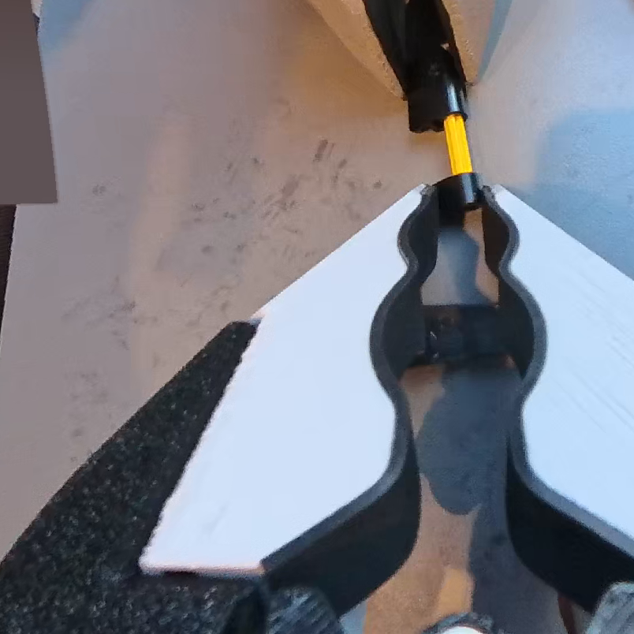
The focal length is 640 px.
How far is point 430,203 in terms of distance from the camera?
12.4cm

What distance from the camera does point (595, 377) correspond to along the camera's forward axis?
80 millimetres

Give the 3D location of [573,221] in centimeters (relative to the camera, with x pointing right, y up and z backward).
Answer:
(6.0, 2.2, -13.6)

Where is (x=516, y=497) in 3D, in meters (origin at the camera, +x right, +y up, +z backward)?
(0.024, -0.021, -0.074)

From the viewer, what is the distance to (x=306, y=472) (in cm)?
7.6

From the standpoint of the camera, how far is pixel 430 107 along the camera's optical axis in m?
0.149

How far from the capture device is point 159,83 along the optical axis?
200 mm

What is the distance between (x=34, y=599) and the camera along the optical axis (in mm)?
71

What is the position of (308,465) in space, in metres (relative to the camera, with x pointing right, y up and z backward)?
(0.000, -0.017, -0.077)

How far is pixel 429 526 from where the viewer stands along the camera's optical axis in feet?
0.476

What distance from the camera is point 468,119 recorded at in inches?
5.98

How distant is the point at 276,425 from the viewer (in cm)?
8.3
